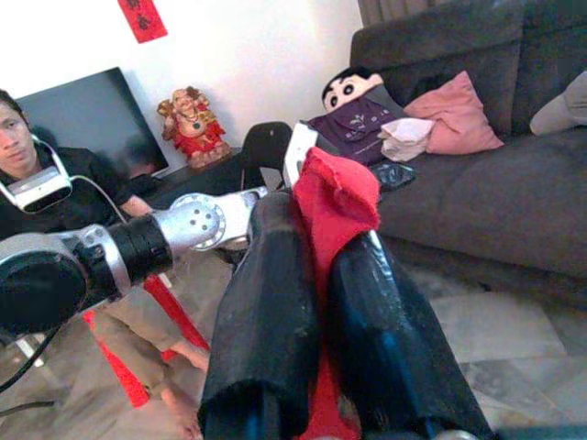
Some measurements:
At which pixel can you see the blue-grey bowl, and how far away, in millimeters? not in view
